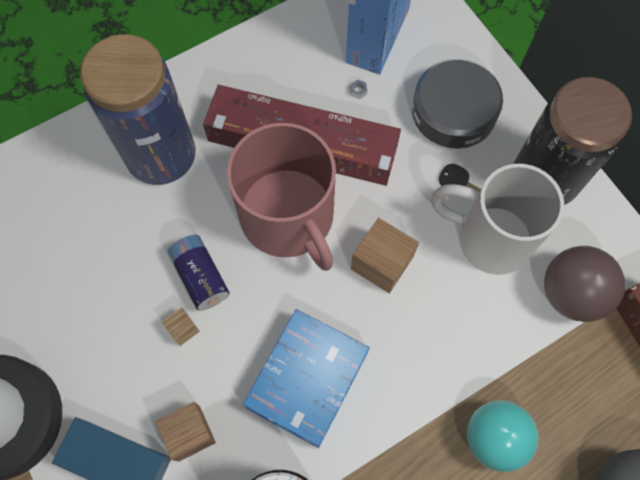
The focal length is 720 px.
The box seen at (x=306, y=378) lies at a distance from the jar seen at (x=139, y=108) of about ten inches.
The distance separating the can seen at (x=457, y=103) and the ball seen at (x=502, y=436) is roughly twelve inches.
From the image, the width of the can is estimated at three inches.
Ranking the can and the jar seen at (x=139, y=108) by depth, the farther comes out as the can.
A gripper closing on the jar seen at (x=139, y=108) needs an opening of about three inches.
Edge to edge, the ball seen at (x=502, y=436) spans two inches.
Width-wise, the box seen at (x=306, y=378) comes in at three inches.
